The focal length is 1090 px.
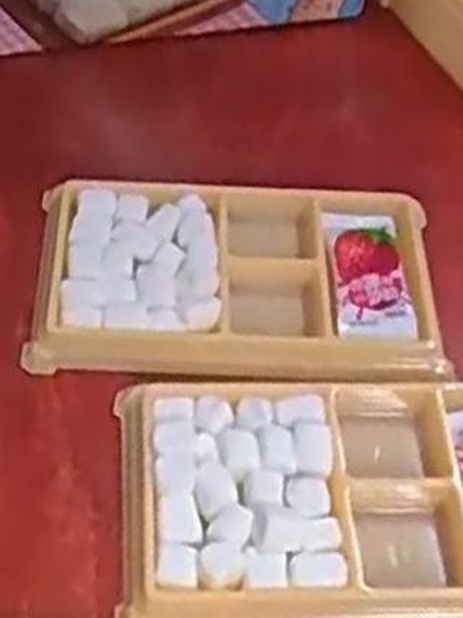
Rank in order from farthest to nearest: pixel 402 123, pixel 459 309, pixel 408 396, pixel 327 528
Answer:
pixel 402 123, pixel 459 309, pixel 408 396, pixel 327 528

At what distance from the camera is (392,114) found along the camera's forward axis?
17.53 inches

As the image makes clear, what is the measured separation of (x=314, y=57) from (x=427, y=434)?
7.69 inches

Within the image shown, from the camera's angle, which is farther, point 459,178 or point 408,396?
point 459,178

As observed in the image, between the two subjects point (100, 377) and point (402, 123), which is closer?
point (100, 377)

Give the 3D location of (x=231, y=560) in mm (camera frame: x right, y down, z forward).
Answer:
(0, 69, 309)

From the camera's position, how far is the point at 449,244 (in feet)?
1.340

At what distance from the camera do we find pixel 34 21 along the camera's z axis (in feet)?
1.427

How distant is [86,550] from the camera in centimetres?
32.2

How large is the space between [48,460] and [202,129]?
0.547 ft

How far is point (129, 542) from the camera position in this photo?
1.033ft

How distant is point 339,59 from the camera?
0.471 meters

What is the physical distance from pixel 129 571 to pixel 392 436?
0.308 feet

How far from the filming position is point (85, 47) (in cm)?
45.4

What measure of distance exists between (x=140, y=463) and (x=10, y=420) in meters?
0.049

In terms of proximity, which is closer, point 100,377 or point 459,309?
point 100,377

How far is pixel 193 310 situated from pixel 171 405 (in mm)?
38

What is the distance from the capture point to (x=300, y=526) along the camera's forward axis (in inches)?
12.38

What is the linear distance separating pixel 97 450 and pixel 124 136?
0.146 meters

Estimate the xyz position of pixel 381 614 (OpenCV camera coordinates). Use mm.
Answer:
(40, 82, 308)

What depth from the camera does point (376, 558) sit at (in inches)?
12.84

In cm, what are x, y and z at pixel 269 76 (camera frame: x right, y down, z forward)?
(1.6, -9.9, 46.1)

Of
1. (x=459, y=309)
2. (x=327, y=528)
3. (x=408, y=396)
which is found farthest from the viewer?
(x=459, y=309)
